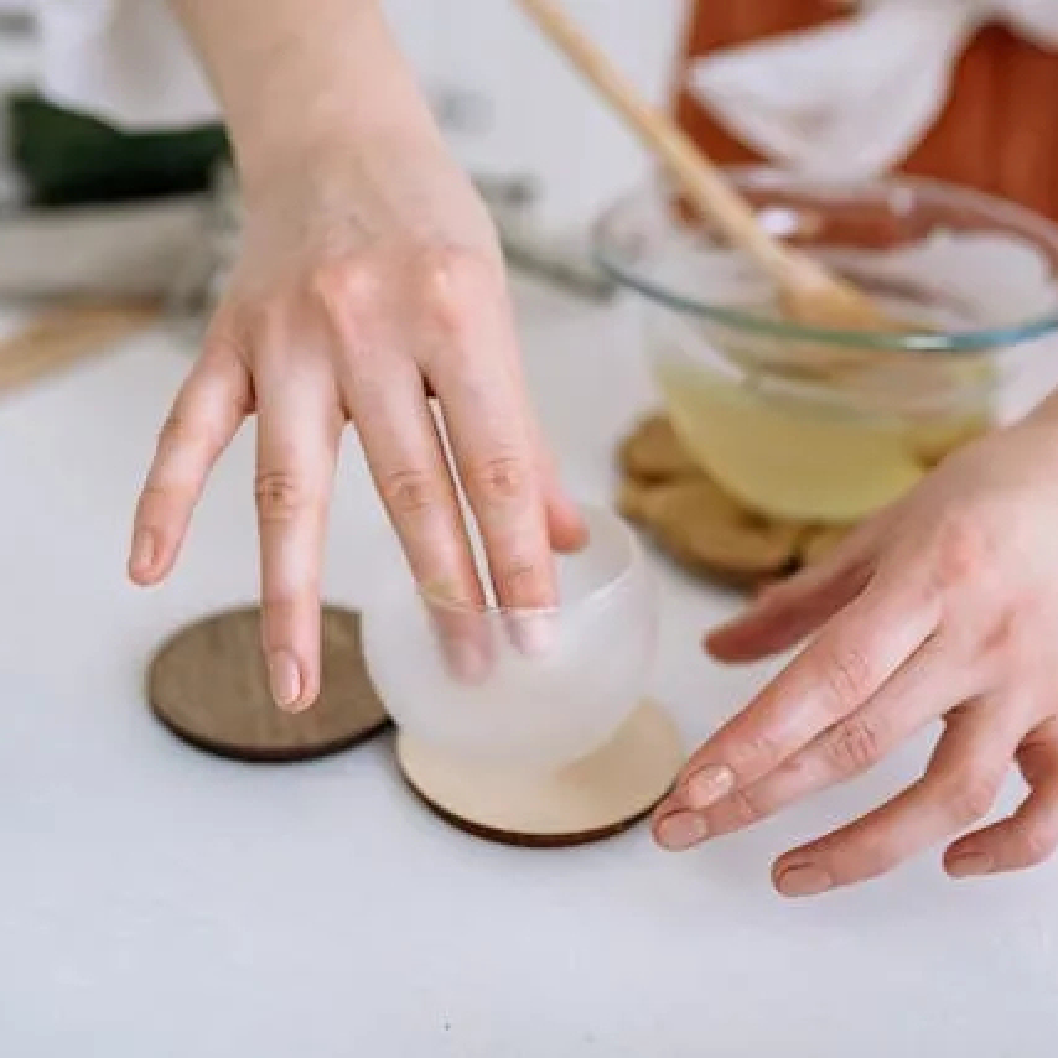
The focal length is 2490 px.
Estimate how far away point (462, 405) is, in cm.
76.6
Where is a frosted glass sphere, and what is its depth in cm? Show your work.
Location: (521, 657)
Opposite edges: (382, 697), (655, 620)
Size in pixels = √((655 − 382)² + (697 − 620)²) = 284 px
Physical size ≈ 8.9 cm
Depth = focal length × physical size ÷ size in pixels = 2490 × 8.9 ÷ 284 = 78.0 cm
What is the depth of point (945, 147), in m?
1.14
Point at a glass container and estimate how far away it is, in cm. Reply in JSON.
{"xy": [838, 380], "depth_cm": 92.5}
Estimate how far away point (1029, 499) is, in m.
0.78
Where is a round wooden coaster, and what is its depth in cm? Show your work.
Location: (553, 794)
Opposite edges: (422, 801), (677, 774)
Size in pixels = √((677 − 422)² + (801 − 774)²) = 256 px
Physical size ≈ 8.3 cm
Depth = focal length × physical size ÷ size in pixels = 2490 × 8.3 ÷ 256 = 80.7 cm
